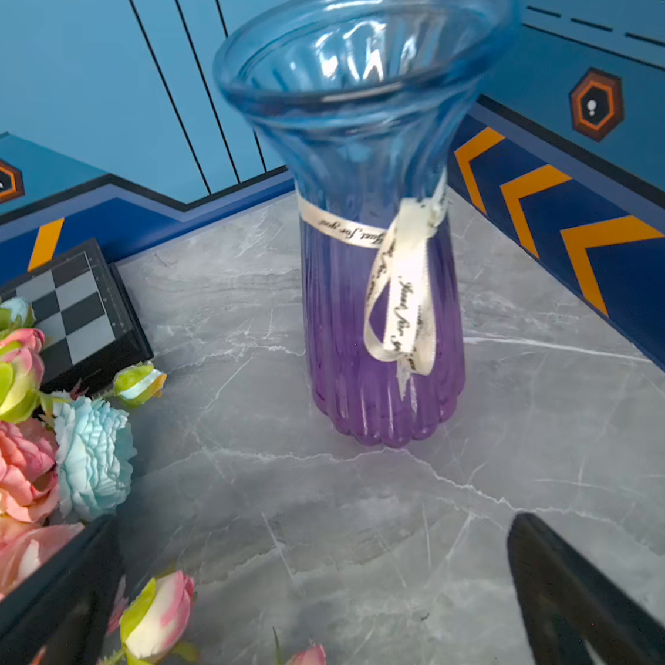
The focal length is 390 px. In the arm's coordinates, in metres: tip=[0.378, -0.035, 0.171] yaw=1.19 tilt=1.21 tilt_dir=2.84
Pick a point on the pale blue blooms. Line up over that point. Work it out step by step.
Pale blue blooms: at (93, 447)
Going straight down, the gripper lands at: (373, 621)
Error right in the image ≈ -0.144 m
Error up in the image ≈ 0.068 m
Image right, in the arm's axes = (cos(yaw), sin(yaw)) = (cos(1.19), sin(1.19)) = (0.372, 0.928)
Image up, in the arm's axes = (-sin(yaw), cos(yaw)) = (-0.928, 0.372)
Move = error right * image right + error up * image up = -0.144 * (0.372, 0.928) + 0.068 * (-0.928, 0.372) = (-0.117, -0.108) m
New position = tip + move = (0.378, -0.035) + (-0.117, -0.108) = (0.261, -0.143) m
Length of the move = sqrt((-0.117)^2 + (-0.108)^2) = 0.159 m
Lined up to begin with (within 0.02 m)? 0.159 >= 0.02, so no
